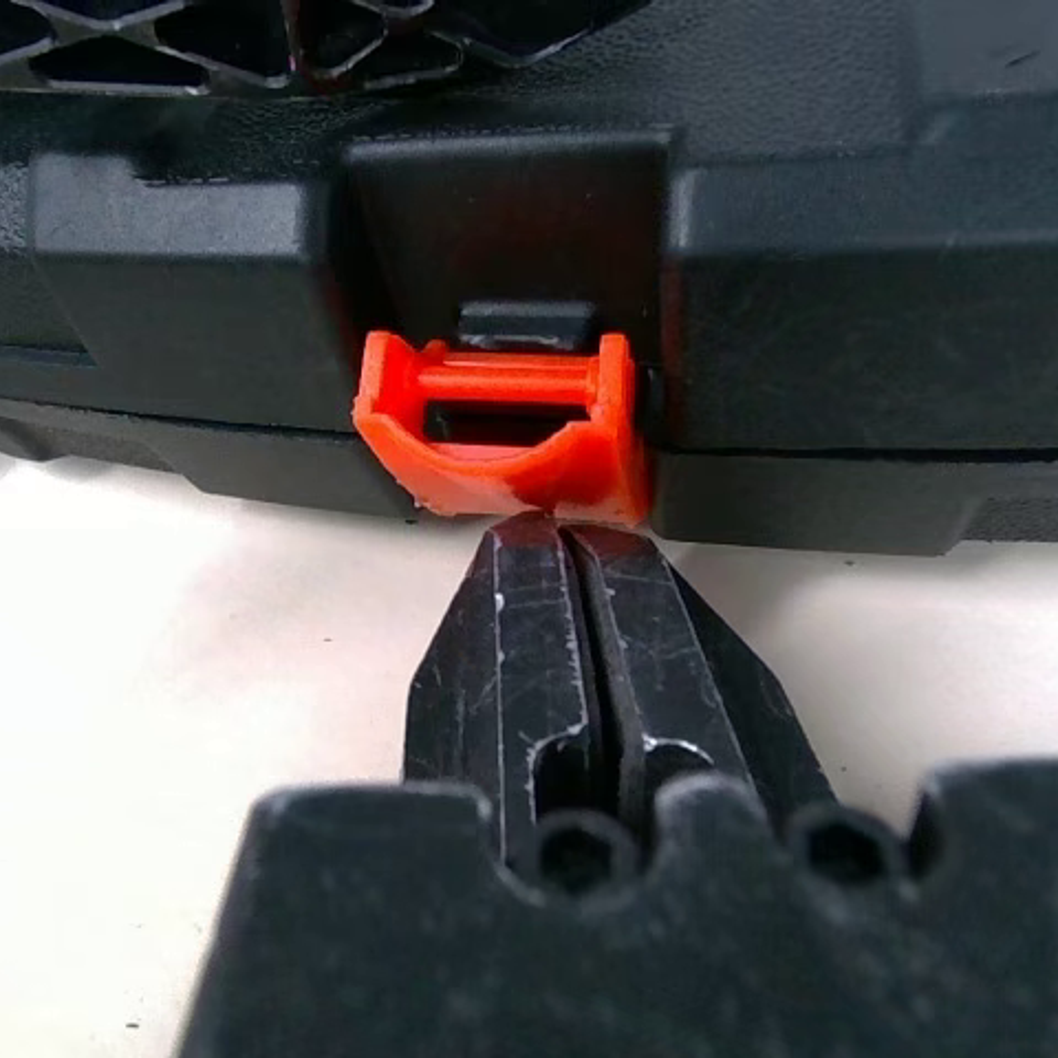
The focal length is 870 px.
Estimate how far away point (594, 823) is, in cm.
5.4
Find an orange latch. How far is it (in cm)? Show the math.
Position in the image: (538, 439)
Endpoints: (355, 427), (633, 429)
Size in pixels = √((633 − 355)² + (429 − 427)²) = 278 px
Real size ≈ 2.7 cm
Depth = focal length × real size / size in pixels = 870 × 2.7 / 278 = 8.4 cm
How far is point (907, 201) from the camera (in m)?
0.068
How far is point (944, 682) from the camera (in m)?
0.103
